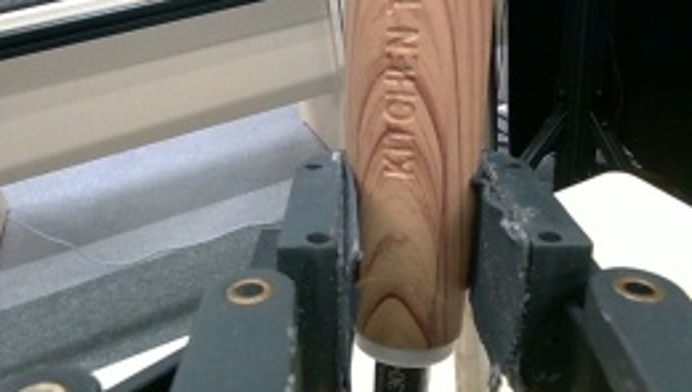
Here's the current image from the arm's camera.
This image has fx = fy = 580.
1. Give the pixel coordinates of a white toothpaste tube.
no white toothpaste tube in this image
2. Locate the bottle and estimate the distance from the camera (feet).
bottle not visible
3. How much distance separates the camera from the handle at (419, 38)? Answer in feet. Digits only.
0.3
